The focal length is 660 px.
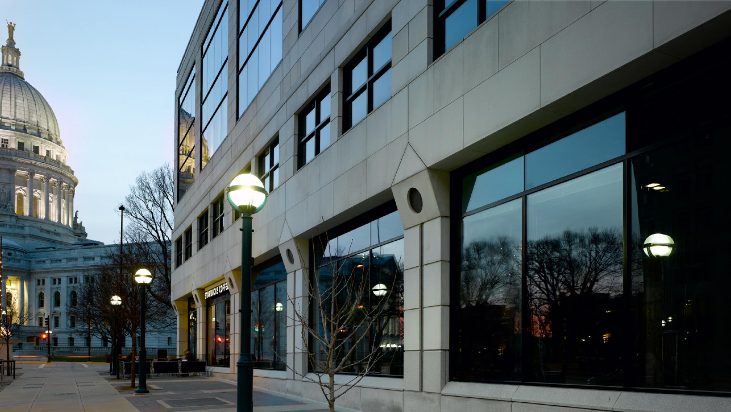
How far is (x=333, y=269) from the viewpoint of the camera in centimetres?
1066

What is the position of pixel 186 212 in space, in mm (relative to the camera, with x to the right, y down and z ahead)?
(-10828, 378, 39781)

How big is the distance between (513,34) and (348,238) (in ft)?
29.0

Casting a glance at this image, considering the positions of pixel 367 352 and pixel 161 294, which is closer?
pixel 367 352

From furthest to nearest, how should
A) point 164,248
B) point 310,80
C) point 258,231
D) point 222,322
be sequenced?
point 164,248
point 222,322
point 258,231
point 310,80

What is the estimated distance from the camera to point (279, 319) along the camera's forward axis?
73.4 ft

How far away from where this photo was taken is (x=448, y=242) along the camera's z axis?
12719 millimetres

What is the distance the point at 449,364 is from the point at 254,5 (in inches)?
725

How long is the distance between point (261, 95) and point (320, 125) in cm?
630

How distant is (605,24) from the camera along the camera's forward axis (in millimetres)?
8578

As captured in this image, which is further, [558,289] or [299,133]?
[299,133]

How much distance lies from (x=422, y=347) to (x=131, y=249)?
4085 centimetres

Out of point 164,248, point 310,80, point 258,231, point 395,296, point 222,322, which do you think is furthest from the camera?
point 164,248

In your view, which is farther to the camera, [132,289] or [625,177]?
[132,289]

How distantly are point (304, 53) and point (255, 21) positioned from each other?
270 inches

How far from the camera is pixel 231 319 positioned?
28078 millimetres

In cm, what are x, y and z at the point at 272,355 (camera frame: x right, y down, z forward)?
(-322, 515, 2277)

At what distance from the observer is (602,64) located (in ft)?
28.3

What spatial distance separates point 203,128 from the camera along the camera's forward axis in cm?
3606

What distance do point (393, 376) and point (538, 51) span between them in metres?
7.95

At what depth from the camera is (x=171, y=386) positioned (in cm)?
2534

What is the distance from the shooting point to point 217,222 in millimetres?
31719

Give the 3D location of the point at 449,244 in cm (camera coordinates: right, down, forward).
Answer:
(163, 75, 1274)
